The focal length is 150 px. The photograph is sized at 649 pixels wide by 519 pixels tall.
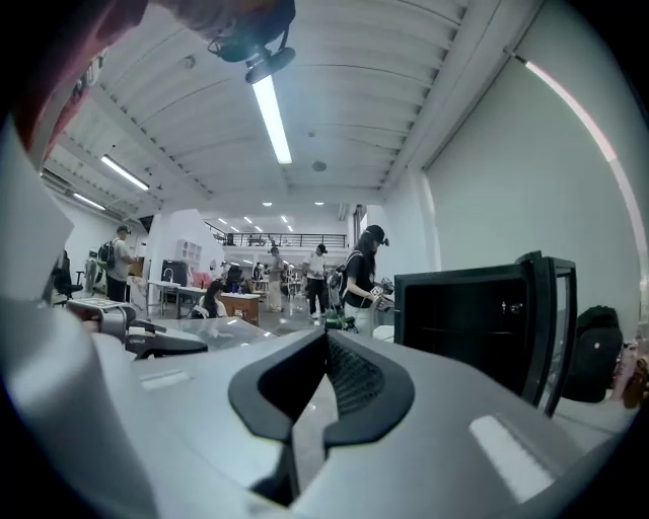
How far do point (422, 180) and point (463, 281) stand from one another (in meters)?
2.052

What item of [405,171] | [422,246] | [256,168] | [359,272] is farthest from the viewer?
[256,168]

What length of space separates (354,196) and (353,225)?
1.828 metres

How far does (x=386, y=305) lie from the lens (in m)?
1.456

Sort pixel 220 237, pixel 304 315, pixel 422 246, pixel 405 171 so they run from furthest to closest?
pixel 220 237
pixel 304 315
pixel 405 171
pixel 422 246

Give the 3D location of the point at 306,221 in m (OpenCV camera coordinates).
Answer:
(-0.650, -1.095, 4.826)

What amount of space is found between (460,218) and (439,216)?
348 millimetres

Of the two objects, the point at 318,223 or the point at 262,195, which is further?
the point at 318,223

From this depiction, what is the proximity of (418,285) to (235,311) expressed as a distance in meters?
2.663

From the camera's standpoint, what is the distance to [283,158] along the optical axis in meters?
1.719

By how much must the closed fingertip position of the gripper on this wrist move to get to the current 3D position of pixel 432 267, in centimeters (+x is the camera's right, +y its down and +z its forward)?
(120.0, 8.0, 142.1)

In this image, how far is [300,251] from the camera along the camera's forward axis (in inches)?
190.56

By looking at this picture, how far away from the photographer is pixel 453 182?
128.0 cm

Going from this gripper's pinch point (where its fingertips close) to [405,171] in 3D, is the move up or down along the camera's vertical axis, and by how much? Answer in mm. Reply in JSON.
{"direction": "up", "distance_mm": 1302}

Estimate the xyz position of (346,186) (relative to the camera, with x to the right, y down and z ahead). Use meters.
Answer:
(0.382, -1.375, 2.858)

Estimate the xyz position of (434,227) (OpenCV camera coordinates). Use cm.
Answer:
(130.4, -33.8, 161.7)

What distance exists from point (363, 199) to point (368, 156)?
0.921 metres

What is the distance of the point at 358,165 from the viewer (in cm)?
226.2

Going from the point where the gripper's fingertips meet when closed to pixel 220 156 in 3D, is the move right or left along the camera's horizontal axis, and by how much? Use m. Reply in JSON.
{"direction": "left", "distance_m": 1.717}

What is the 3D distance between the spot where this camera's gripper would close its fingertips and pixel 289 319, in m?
3.355

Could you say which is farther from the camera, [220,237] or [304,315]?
[220,237]

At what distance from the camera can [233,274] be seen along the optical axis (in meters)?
3.835

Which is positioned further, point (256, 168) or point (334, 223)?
point (334, 223)

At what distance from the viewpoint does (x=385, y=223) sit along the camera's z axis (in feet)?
9.102

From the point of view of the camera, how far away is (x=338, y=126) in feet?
5.147

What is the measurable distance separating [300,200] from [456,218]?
2.560 meters

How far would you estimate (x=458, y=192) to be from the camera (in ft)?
4.035
